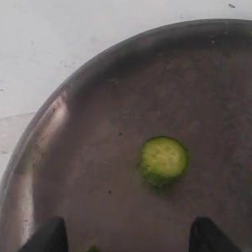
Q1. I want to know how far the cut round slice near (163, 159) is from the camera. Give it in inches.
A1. 7.8 in

